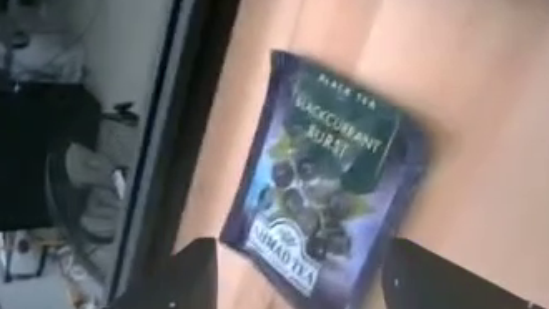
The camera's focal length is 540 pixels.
Operator: At what distance from the camera does the surface at (19,176) appear? Use a full sentence.
Robot: The camera is separated from the surface at (19,176) by 2.076 m.
Operator: Give me the depth of the surface at (278,135). Use a full sentence.
Robot: Looking through the camera, the surface at (278,135) is about 0.179 m away.
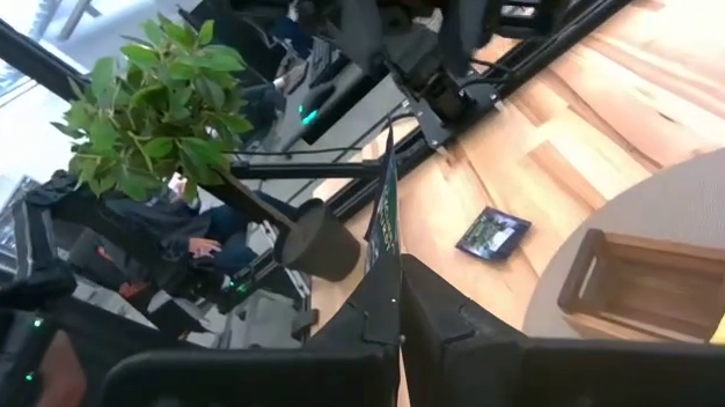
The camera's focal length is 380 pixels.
Operator: At what distance from the camera does the surface at (129,156) appear? Use a full sentence.
Robot: The camera is separated from the surface at (129,156) by 0.407 m.
Operator: Give me the depth of the surface at (295,100). Use a full sentence.
Robot: Looking through the camera, the surface at (295,100) is about 1.148 m away.
